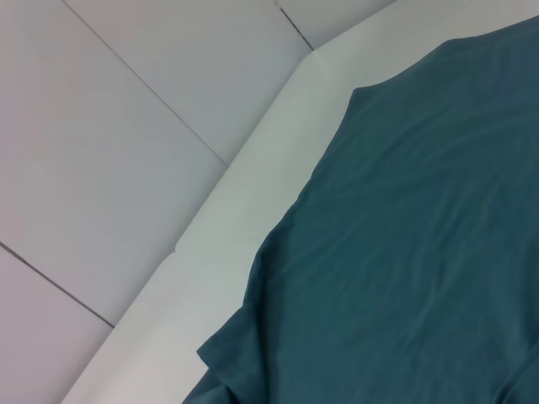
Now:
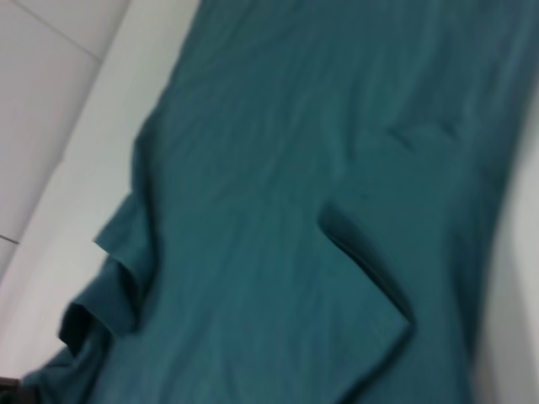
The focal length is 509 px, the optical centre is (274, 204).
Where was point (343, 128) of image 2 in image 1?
[520, 299]
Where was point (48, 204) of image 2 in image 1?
[151, 293]
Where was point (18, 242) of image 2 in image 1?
[113, 326]
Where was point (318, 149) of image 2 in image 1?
[485, 317]
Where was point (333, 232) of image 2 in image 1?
out of view
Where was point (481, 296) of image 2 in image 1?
out of view
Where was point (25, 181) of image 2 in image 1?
[134, 266]
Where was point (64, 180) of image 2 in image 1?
[171, 273]
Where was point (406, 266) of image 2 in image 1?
out of view
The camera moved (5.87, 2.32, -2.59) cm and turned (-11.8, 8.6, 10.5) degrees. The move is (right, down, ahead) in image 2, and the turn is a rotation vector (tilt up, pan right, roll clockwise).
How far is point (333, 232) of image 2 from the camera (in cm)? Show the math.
Match in image 1: out of view, so can't triangulate
Depth ≈ 34.5 cm
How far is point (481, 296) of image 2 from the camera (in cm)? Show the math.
Match in image 1: out of view, so can't triangulate
Depth ≈ 26.1 cm
